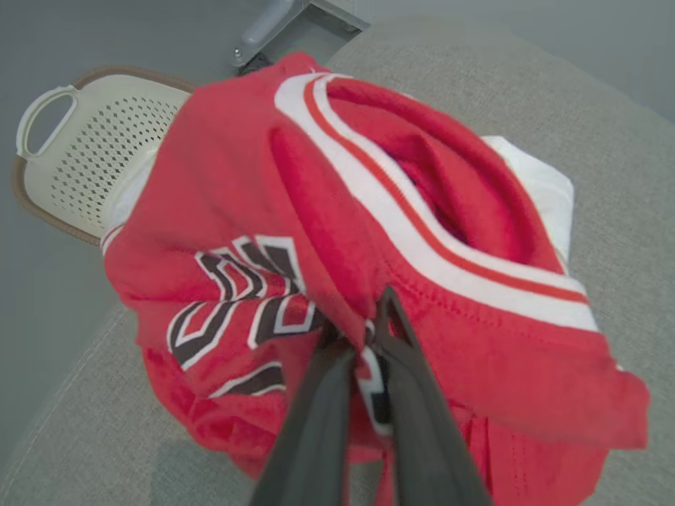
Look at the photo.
what depth is pixel (451, 74) at
Tell me briefly.
The depth is 0.242 meters.
Check if the pale basket near (95, 154) is closer to camera than pixel (71, 410). Answer yes or no.
No.
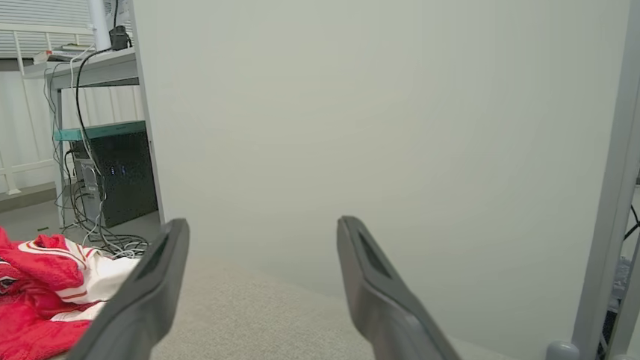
what depth is pixel (555, 108) at
Tell me briefly.
The depth is 0.533 meters.
Check if the garment near (27, 300) is closer to camera than pixel (13, 137). Answer yes or no.
Yes.
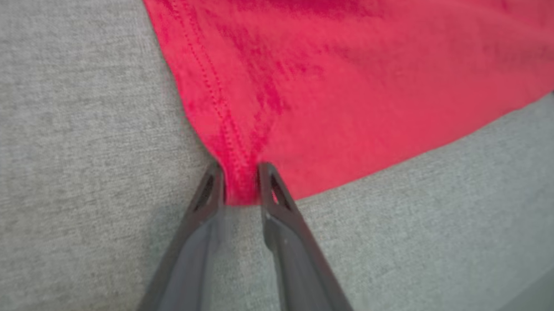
what depth is pixel (38, 138) at
Tell me briefly.
The depth is 0.085 meters.
Check if pixel (460, 63) is closer to camera than pixel (545, 7). Answer yes or no.
Yes.
